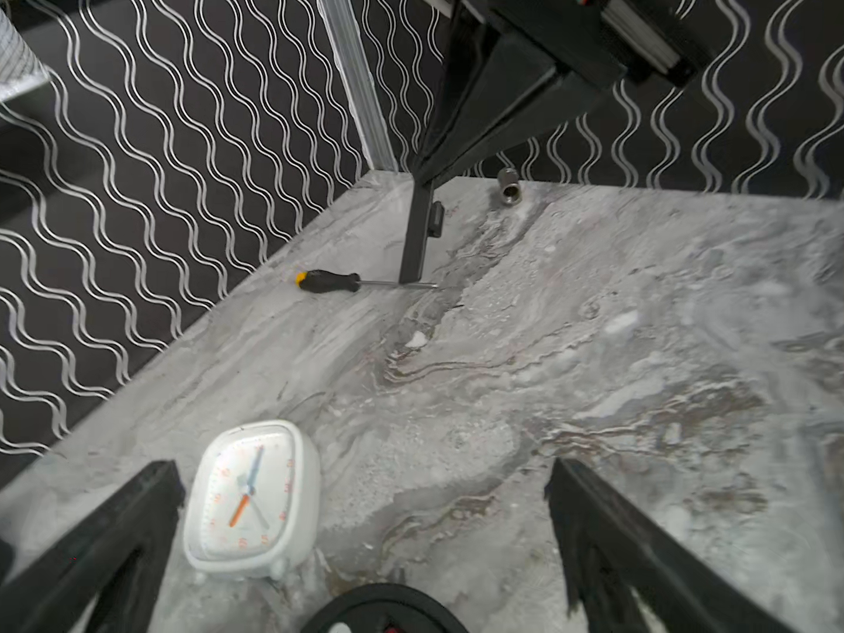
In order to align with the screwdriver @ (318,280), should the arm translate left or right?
left
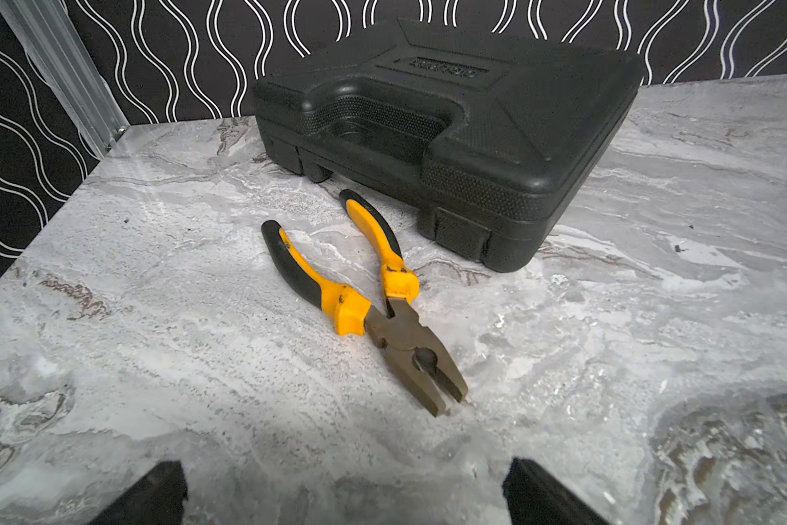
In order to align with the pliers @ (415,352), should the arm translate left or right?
right
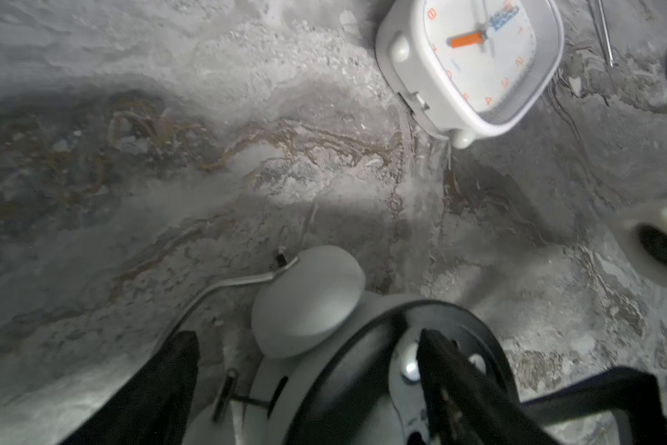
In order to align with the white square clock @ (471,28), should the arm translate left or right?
right
